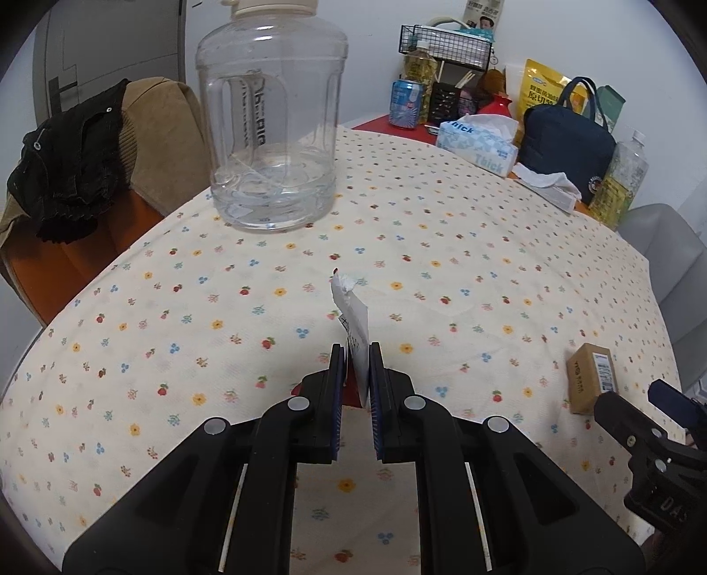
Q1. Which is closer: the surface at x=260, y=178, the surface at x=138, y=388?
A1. surface at x=138, y=388

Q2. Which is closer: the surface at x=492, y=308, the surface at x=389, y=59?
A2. surface at x=492, y=308

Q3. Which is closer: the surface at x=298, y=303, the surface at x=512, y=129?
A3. surface at x=298, y=303

